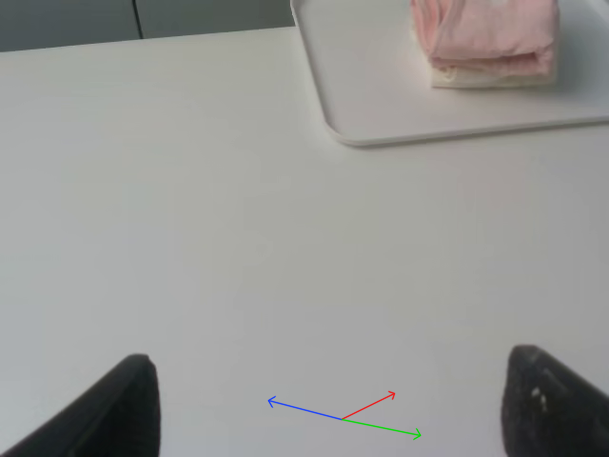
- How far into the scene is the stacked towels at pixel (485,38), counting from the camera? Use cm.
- around 55cm
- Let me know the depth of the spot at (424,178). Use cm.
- around 52cm
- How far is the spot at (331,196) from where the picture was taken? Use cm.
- around 51cm
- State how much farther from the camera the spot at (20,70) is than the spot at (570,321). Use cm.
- around 14cm
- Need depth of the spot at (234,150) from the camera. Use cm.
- around 54cm
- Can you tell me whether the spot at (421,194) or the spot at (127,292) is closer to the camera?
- the spot at (127,292)
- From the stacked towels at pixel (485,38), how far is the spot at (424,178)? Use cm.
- around 15cm
